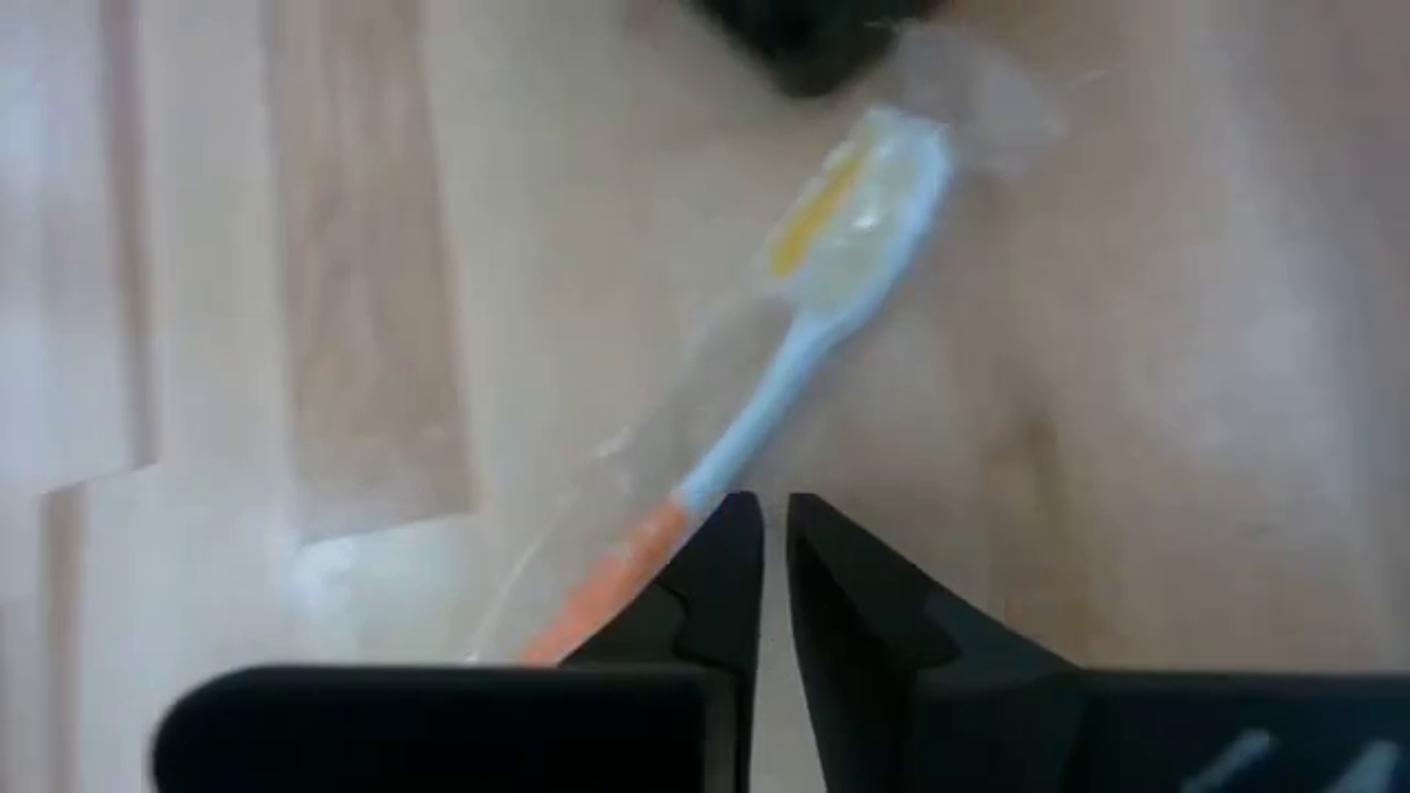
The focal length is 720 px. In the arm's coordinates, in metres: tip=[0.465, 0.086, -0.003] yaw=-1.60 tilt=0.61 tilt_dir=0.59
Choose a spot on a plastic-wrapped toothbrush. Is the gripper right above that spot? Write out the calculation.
Plastic-wrapped toothbrush: pixel (783, 331)
Where the gripper would land: (779, 518)
Offset right in the image ≈ 0.001 m
Offset up in the image ≈ 0.029 m
Image right, in the arm's axes = (cos(yaw), sin(yaw)) = (cos(-1.60), sin(-1.60)) = (-0.029, -1.000)
Image up, in the arm's axes = (-sin(yaw), cos(yaw)) = (1.000, -0.029)
Move = offset right * image right + offset up * image up = 0.001 * (-0.029, -1.000) + 0.029 * (1.000, -0.029) = (0.029, -0.002) m
Target = tip + move = (0.465, 0.086) + (0.029, -0.002) = (0.494, 0.084) m
Distance to move = sqrt(0.029^2 + (-0.002)^2) = 0.029 m
Lined up (within 0.02 m)? 0.029 >= 0.02, so no
